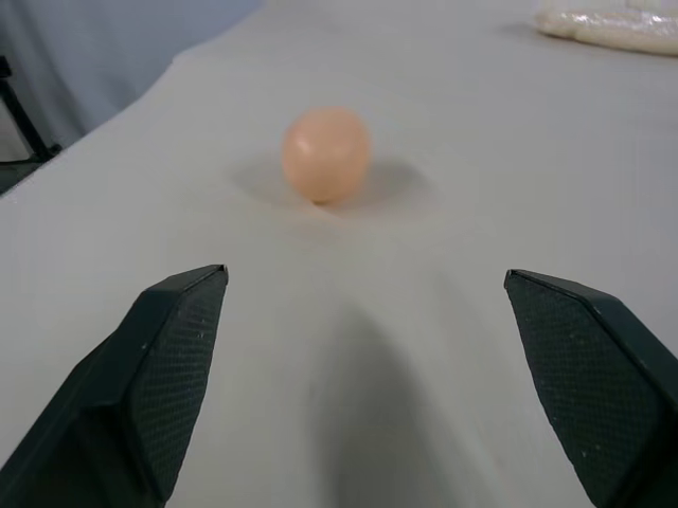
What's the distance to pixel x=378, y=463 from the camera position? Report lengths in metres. 0.108 m
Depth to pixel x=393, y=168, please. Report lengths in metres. 0.229 m
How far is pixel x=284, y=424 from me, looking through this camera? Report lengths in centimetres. 11.5 cm
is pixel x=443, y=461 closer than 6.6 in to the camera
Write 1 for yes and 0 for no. 1
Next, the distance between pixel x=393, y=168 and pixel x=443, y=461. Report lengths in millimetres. 158 mm
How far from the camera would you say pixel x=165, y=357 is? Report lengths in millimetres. 67 mm
